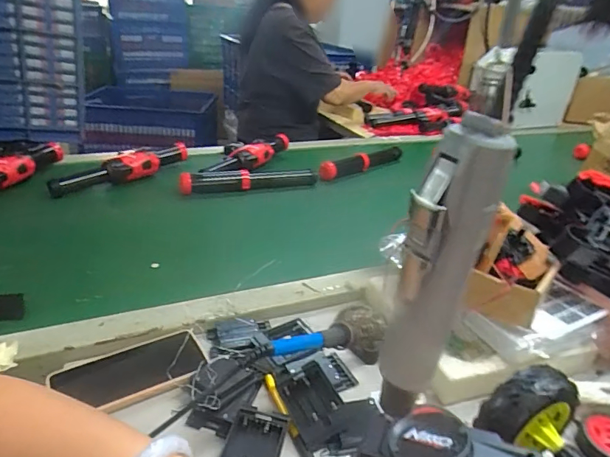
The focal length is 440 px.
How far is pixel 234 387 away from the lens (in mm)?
463

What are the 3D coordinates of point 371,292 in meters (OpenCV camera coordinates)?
(0.096, 0.092, 0.633)

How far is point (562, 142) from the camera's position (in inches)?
66.13

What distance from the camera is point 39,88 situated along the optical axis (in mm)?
1131

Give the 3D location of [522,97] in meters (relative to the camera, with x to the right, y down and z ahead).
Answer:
(0.748, -0.450, 1.513)

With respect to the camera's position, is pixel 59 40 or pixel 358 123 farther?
pixel 358 123

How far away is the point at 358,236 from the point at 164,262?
51.7 cm

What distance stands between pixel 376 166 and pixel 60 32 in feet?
2.888

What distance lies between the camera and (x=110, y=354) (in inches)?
20.20

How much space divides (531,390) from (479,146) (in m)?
0.244

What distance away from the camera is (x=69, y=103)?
117.3cm

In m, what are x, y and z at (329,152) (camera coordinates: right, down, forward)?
(0.073, -0.230, 1.316)

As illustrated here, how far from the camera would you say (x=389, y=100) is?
1808 mm

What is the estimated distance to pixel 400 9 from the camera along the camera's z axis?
5.220ft

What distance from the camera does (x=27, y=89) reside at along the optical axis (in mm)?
1125

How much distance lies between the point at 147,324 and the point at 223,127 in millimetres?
2392

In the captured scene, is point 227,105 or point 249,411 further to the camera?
point 227,105

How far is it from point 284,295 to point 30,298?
1.105ft

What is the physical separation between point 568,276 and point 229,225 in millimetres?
626

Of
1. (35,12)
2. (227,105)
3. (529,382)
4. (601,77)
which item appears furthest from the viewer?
(227,105)

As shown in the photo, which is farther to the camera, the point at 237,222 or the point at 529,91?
the point at 529,91

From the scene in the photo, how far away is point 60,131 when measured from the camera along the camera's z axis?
3.956 feet

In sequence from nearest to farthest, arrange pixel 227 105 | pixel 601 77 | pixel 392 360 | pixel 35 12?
pixel 392 360
pixel 35 12
pixel 601 77
pixel 227 105
